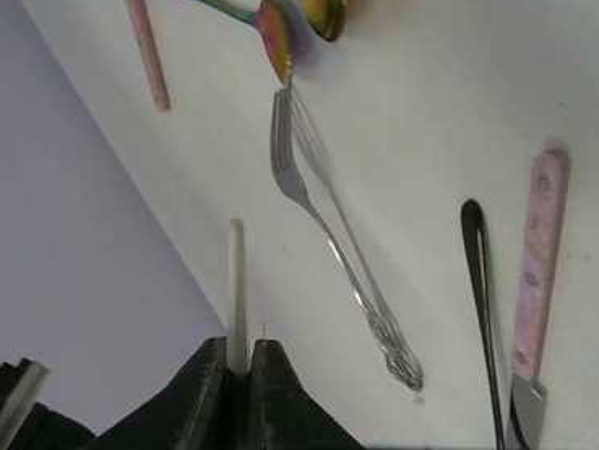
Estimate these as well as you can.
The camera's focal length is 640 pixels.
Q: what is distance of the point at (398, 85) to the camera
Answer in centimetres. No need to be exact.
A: 30cm
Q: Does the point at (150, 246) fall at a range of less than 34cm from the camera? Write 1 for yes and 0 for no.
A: 0
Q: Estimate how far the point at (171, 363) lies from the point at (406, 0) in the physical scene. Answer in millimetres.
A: 452mm
